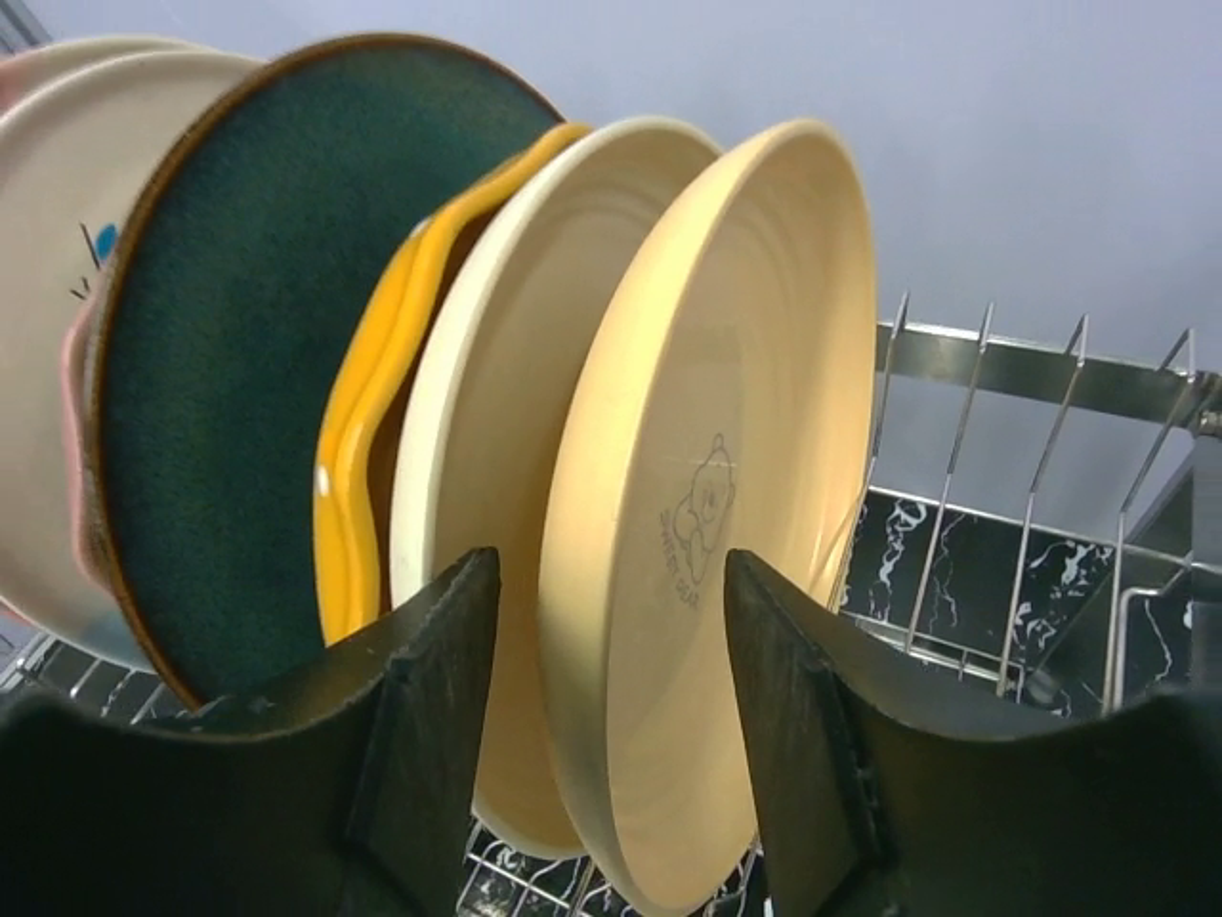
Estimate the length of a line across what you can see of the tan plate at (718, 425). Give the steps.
Actual span ≈ 16.0 cm
Edge pixels: (604, 871), (802, 122)
Span in the image = √((802 − 604)² + (871 − 122)²) = 775 px
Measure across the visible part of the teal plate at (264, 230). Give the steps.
Actual span ≈ 15.5 cm
Edge pixels: (136, 632), (404, 35)
Span in the image = √((404 − 136)² + (632 − 35)²) = 654 px
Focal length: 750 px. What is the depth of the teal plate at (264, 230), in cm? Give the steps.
Depth = focal length × actual span / span in the image = 750 × 15.5 / 654 = 17.8 cm
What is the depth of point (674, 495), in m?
0.190
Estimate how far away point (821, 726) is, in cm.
7.9
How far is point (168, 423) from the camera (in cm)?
15.9
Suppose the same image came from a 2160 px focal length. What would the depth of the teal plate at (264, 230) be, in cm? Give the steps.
Depth = focal length × actual span / span in the image = 2160 × 15.5 / 654 = 51.2 cm
